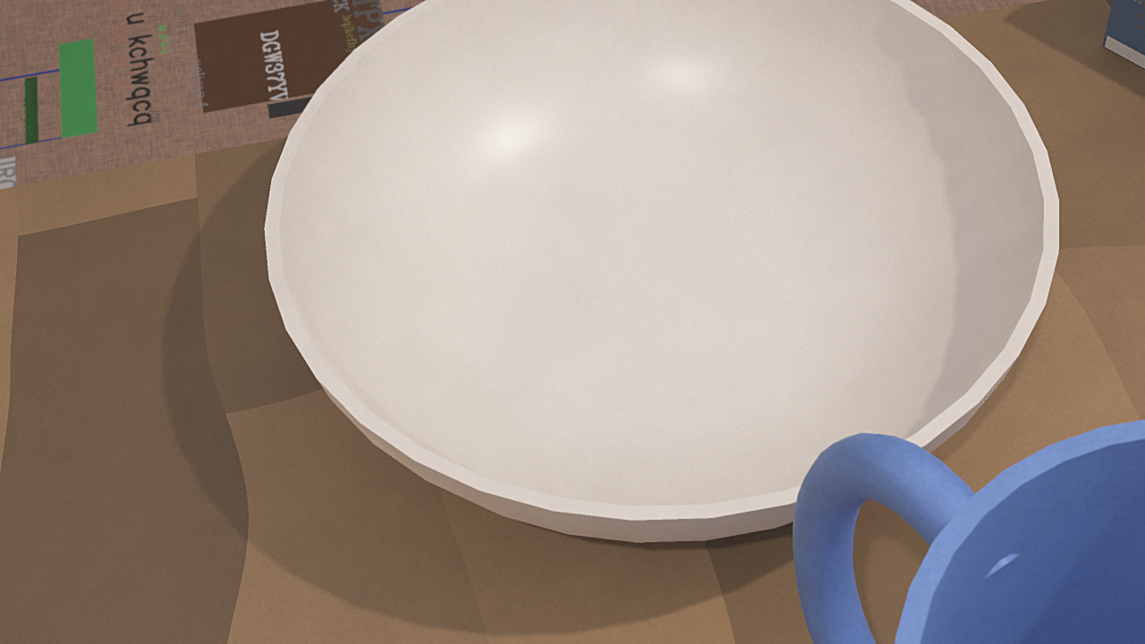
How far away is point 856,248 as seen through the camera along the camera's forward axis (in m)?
0.402

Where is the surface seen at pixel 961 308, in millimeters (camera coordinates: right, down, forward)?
(82, -3, 375)

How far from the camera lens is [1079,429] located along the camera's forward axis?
14.74 inches

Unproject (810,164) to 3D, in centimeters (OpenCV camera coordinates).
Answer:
(5.6, -3.7, 41.6)

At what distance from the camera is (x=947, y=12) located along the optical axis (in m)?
1.465

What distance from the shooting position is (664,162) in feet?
1.392

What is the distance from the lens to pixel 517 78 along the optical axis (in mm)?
423

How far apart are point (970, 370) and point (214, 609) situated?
0.159 m

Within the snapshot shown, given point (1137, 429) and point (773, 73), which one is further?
point (773, 73)

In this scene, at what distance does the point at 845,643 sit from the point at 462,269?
143 mm

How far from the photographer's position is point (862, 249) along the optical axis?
0.401 meters

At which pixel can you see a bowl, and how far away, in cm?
[658, 249], 40.8 cm

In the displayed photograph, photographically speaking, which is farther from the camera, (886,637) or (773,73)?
(773,73)

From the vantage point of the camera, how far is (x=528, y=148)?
422 mm

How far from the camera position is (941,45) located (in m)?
0.394

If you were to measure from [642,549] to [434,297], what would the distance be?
0.078m

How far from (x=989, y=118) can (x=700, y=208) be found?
0.230ft

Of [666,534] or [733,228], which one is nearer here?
[666,534]
